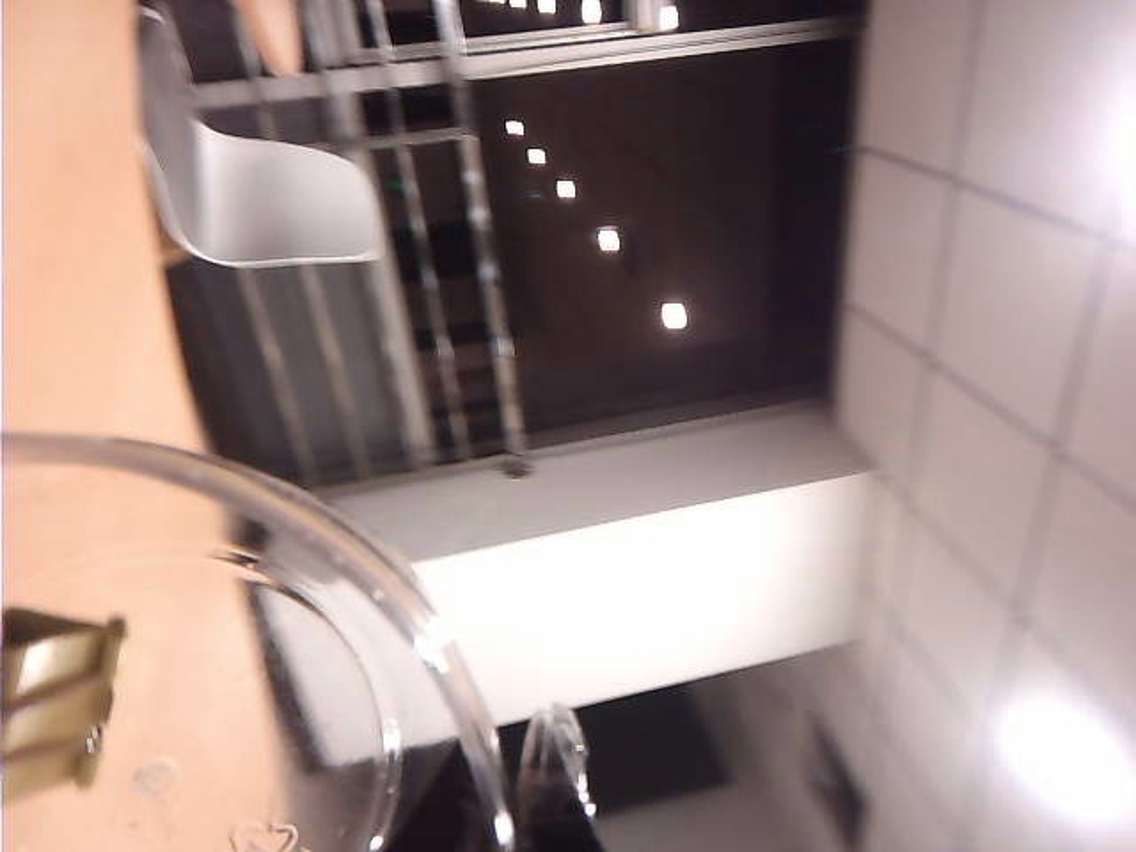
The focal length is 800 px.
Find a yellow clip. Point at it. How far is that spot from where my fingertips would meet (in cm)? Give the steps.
Where the fingertips would meet: pixel (502, 737), depth ≈ 9.6 cm
Yellow clip: pixel (54, 702), depth ≈ 13.4 cm
Ahead = object depth - fingertip depth = 13.4 - 9.6 = 3.8 cm
Right of the fingertips ≈ -7.8 cm
Down from the fingertips ≈ 0.9 cm
Total distance = √(ahead² + right² + down²) = √(3.8² + (-7.8)² + 0.9²) = 8.7 cm
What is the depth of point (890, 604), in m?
3.025
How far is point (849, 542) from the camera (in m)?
3.212
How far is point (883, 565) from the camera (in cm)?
304.4
